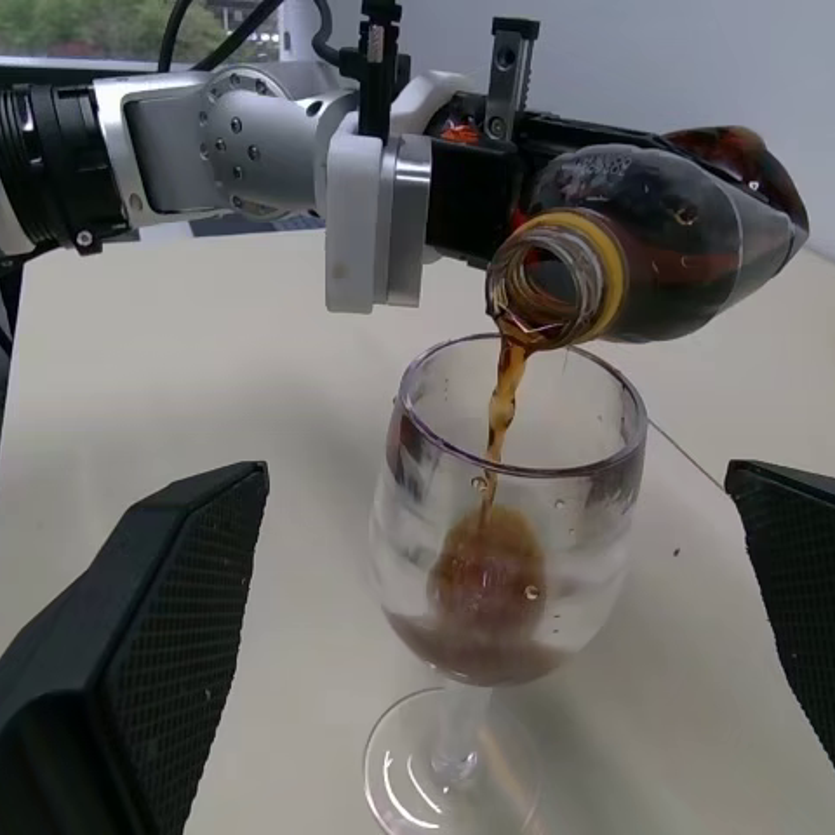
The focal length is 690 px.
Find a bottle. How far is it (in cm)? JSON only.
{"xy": [597, 265], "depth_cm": 16.0}
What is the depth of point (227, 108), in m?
0.25
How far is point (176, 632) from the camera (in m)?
0.07
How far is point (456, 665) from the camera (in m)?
0.18
